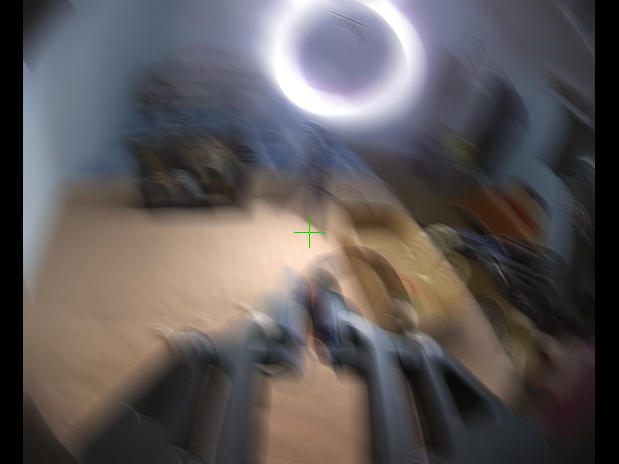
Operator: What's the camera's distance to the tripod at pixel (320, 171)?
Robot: 42.4 cm.
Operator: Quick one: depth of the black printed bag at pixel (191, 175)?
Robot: 36.7 cm.
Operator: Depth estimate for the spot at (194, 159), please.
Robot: 35.3 cm.
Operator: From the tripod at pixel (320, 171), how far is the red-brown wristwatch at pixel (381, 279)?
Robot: 33.3 cm.
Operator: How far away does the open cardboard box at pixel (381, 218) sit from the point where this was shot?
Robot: 47.3 cm.
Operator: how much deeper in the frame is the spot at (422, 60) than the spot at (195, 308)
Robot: 113.9 cm.
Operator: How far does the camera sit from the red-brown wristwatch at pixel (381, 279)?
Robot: 12.0 cm.
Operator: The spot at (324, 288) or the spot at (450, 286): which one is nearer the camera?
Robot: The spot at (324, 288).
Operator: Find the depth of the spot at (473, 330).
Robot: 33.7 cm.
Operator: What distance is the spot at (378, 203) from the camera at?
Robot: 60.1 cm.
